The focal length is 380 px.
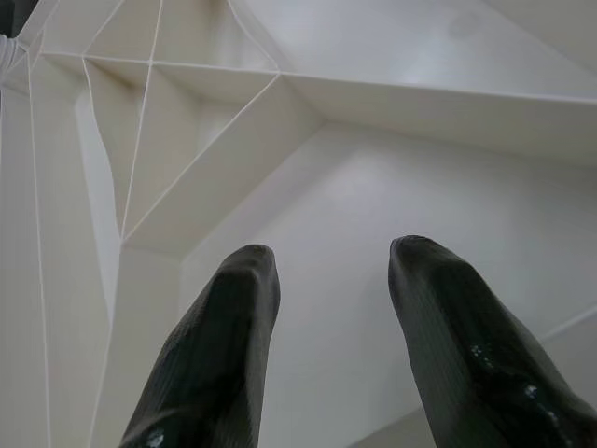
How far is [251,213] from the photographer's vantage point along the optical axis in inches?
6.77

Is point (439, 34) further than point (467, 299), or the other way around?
point (439, 34)

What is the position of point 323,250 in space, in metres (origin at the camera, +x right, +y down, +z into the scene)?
(0.008, 0.009, 0.131)

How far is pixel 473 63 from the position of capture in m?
0.120

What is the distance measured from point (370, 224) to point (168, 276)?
10.4 centimetres

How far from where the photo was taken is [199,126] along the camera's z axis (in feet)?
0.665

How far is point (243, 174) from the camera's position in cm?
16.8

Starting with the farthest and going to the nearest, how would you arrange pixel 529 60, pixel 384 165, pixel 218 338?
pixel 384 165 > pixel 529 60 > pixel 218 338

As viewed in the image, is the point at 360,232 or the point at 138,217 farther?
the point at 138,217

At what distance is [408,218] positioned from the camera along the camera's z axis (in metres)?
0.129

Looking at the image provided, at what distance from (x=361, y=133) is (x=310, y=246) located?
0.049m

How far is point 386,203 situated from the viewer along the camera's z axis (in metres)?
0.135

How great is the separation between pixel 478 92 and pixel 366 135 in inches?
1.81

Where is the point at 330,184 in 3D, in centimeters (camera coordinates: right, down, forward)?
(1.2, -1.5, 15.0)

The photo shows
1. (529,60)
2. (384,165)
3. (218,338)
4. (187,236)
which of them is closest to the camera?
(218,338)

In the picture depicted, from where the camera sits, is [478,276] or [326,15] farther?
[326,15]

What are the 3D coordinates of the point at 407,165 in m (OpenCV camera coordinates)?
(0.038, -0.021, 0.137)

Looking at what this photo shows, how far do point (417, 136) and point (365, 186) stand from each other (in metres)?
0.025

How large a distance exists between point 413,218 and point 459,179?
1.9 centimetres

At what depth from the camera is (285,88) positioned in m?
0.146

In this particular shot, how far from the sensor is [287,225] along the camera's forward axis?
0.153 metres

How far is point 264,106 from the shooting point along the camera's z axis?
0.149 m
